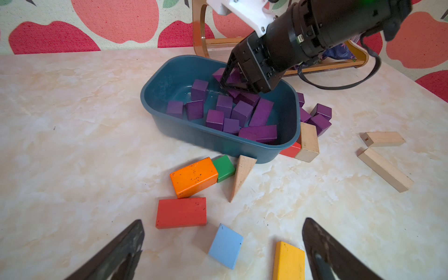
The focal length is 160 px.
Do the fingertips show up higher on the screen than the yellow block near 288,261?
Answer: Yep
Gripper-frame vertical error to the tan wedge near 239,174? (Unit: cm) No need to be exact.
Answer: Down 5 centimetres
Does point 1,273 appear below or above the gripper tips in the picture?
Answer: Below
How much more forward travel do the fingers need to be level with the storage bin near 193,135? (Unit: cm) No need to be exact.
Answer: 15 centimetres
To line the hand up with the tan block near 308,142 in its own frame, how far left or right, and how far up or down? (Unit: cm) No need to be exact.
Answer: Right 14 centimetres, down 4 centimetres
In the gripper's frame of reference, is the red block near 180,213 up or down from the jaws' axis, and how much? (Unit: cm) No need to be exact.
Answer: Down 8 centimetres
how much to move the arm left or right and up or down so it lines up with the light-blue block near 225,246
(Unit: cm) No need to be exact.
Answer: Right 0 centimetres, down 8 centimetres
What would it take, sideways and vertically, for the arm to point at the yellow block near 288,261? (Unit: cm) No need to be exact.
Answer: Right 8 centimetres, down 11 centimetres
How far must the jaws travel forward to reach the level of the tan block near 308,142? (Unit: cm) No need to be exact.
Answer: 17 centimetres
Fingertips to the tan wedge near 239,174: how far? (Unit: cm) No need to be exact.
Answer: 12 centimetres
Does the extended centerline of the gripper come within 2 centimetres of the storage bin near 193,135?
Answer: Nope
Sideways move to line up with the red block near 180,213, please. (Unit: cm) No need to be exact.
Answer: Left 5 centimetres
